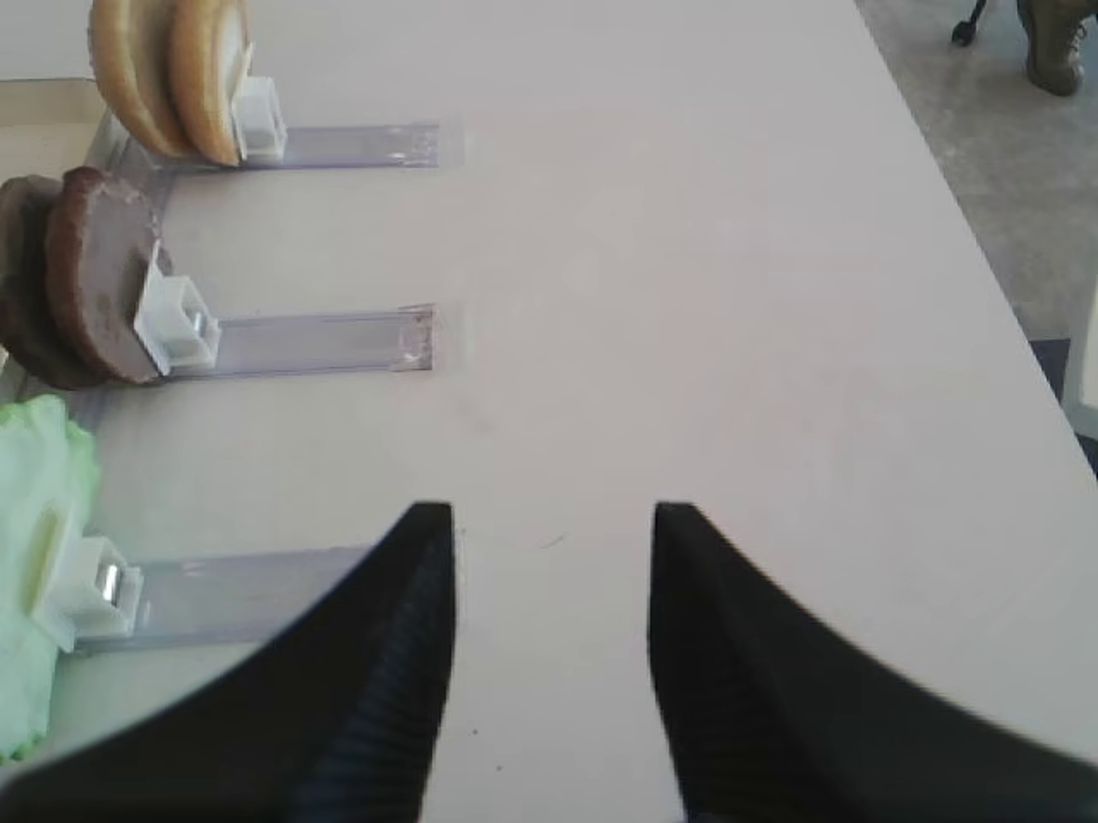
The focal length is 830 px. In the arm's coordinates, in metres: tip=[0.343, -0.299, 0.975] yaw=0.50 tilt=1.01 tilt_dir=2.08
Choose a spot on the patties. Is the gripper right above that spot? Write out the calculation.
Patties: pixel (95, 283)
Going straight down, the gripper lands at: (551, 812)
Offset right in the image ≈ -0.176 m
Offset up in the image ≈ 0.172 m
Image right, in the arm's axes = (cos(yaw), sin(yaw)) = (cos(0.50), sin(0.50)) = (0.878, 0.479)
Image up, in the arm's axes = (-sin(yaw), cos(yaw)) = (-0.479, 0.878)
Move = offset right × image right + offset up × image up = -0.176 × (0.878, 0.479) + 0.172 × (-0.479, 0.878) = (-0.237, 0.067) m
Goal = tip + move = (0.343, -0.299) + (-0.237, 0.067) = (0.106, -0.232) m
Length of the move = √((-0.237)² + 0.067²) = 0.246 m
Lined up (within 0.02 m)? 0.246 ≥ 0.02, so no
